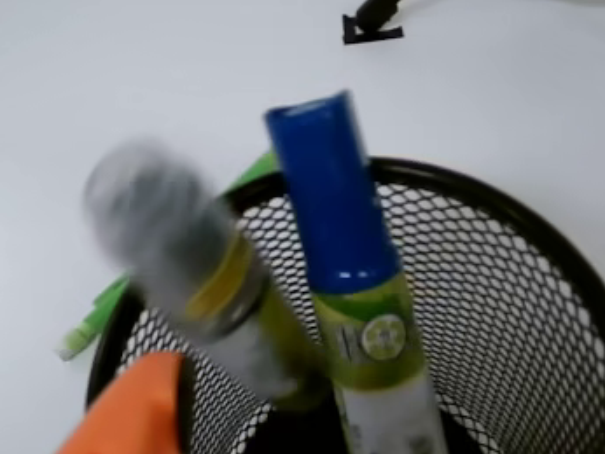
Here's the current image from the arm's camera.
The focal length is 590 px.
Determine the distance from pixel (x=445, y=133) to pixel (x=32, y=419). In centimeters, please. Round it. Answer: roughly 21 centimeters
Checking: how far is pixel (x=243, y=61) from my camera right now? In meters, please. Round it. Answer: roughly 0.32 meters
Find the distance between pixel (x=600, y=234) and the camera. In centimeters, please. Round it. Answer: roughly 24 centimeters
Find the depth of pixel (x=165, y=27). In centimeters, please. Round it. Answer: roughly 35 centimeters
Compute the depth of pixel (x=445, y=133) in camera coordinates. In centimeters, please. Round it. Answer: roughly 28 centimeters
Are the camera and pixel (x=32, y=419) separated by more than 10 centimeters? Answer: yep
